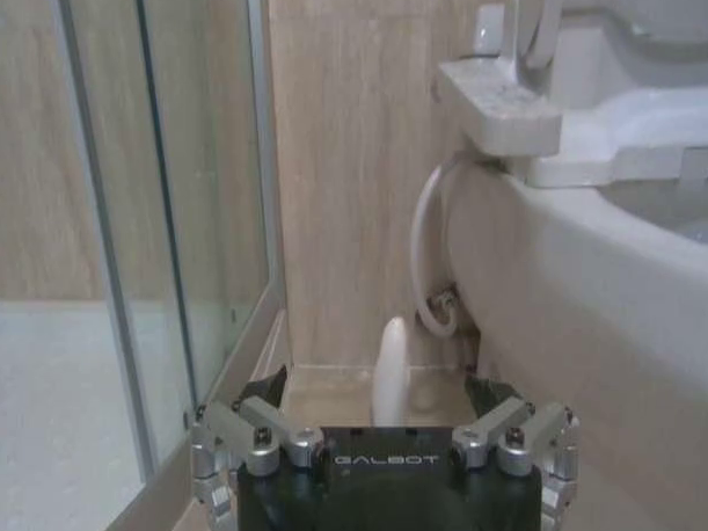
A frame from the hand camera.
i need the depth for the spot at pixel (x=443, y=137)
(in centimetres) Round it. Write numbers in words.
Answer:
seventy-nine centimetres
Is the spot at pixel (x=344, y=438) more in the foreground than the spot at pixel (x=122, y=477)?
Answer:
yes
distance camera the spot at pixel (x=196, y=137)
(in centimetres) Round it. Write numbers in words.
Answer:
fifty-six centimetres
Now determine: the spot at pixel (x=154, y=493) or the spot at pixel (x=699, y=310), which is farther from the camera?
Answer:
the spot at pixel (x=154, y=493)
